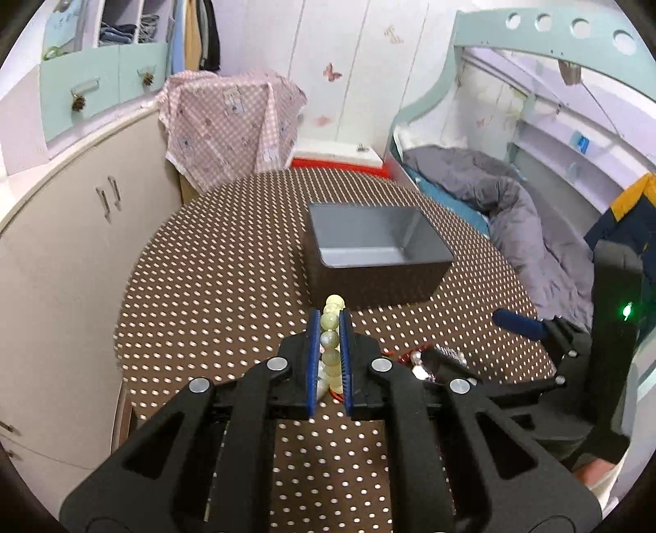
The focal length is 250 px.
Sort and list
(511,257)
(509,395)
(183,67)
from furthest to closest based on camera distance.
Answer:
1. (183,67)
2. (511,257)
3. (509,395)

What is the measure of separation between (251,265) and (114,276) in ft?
2.251

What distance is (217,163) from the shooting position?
958 mm

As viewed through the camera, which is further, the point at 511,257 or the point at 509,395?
the point at 511,257

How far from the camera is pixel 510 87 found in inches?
50.70

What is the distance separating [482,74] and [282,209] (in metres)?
1.970

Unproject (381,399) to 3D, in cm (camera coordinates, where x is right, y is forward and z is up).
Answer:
(1.5, 6.6, -4.4)

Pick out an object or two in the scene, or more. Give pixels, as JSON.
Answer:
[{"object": "grey box", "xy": [381, 263]}, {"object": "pale yellow-green bead bracelet", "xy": [331, 340]}, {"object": "cream cabinet", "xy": [62, 267]}]

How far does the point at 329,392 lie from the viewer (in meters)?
0.185

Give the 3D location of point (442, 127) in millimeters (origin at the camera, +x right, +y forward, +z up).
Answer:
(840, 1584, 939)

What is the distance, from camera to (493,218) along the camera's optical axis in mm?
1029

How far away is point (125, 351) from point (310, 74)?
5.555 ft

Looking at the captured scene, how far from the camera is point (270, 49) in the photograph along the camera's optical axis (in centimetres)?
116.7

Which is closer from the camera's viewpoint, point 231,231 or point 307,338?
point 307,338

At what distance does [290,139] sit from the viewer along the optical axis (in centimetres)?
133.6

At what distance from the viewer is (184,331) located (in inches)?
7.80

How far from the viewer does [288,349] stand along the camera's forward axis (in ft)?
0.292

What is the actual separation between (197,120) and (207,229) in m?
0.825
